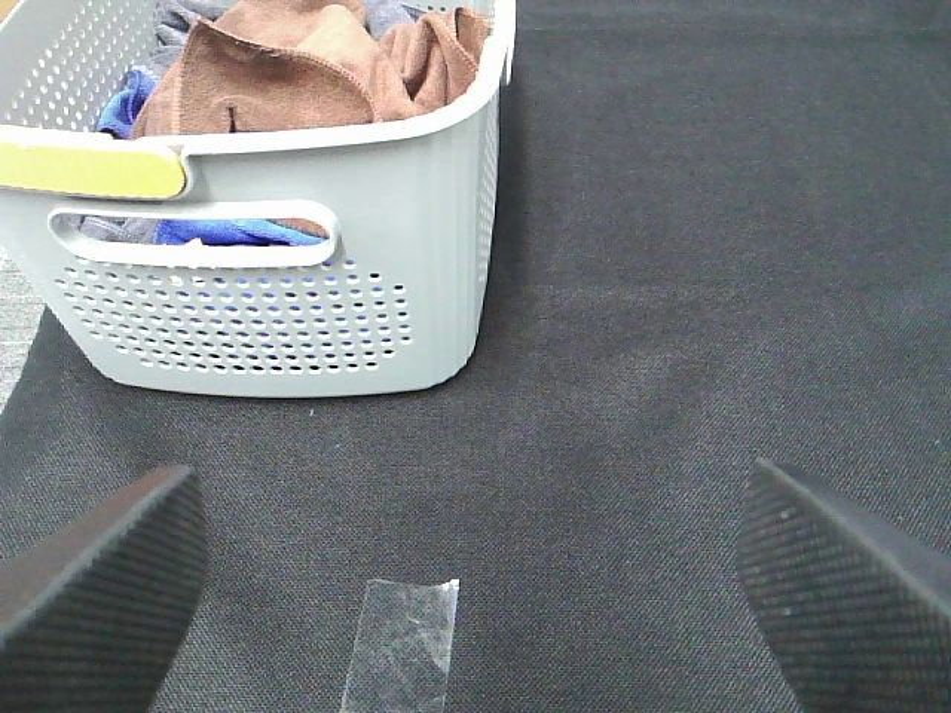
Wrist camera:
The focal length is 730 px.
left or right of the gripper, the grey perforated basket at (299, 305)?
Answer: left
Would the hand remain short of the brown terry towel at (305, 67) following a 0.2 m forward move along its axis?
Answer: yes
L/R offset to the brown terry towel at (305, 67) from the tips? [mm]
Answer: 95 mm to the left
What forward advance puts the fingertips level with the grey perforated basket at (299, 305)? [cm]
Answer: 23.2 cm
